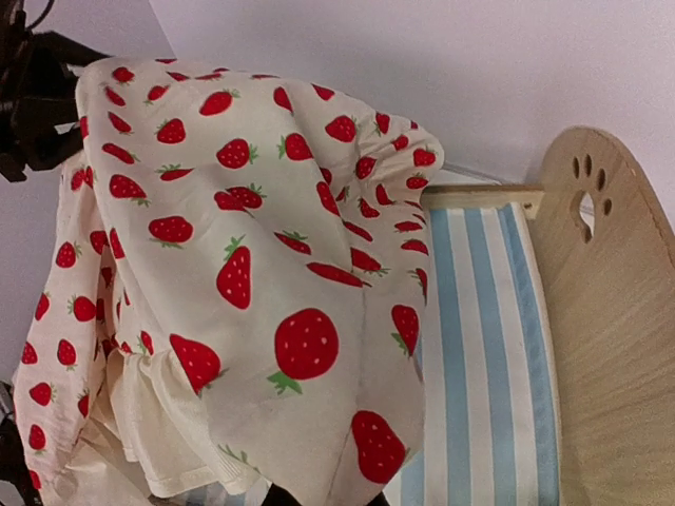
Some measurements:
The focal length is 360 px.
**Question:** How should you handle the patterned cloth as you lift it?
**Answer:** Grip firmly and lift slowly.

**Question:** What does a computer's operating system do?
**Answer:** It manages the computer's hardware and lets other programs run.

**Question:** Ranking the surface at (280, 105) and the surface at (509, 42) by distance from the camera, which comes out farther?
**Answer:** surface at (509, 42)

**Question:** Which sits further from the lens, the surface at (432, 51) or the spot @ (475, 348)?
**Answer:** surface at (432, 51)

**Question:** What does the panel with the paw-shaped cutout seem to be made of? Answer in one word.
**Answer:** Wood

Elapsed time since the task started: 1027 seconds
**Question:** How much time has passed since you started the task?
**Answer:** 1027 seconds have passed since the task started.

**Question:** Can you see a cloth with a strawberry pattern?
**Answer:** Yes, there is a white cloth covered in red strawberries.

